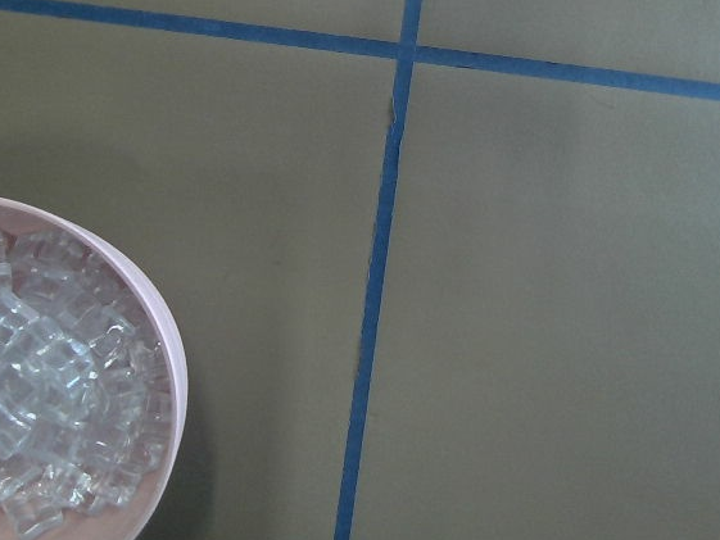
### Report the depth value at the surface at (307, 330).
Around 14.8 inches.

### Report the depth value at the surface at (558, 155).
Around 14.3 inches.

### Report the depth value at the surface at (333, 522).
Around 15.1 inches.

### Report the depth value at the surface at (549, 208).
Around 14.4 inches.

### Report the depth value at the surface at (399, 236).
Around 14.5 inches.

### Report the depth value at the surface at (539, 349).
Around 14.6 inches.

